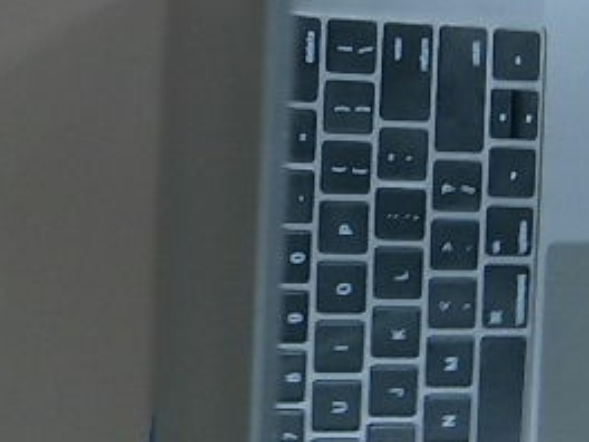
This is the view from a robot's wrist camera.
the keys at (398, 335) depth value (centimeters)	33
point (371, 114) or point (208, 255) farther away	point (371, 114)
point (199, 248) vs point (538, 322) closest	point (199, 248)
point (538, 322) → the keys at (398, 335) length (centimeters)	5
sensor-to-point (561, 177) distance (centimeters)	35
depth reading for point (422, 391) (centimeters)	34
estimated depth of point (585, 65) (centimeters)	35
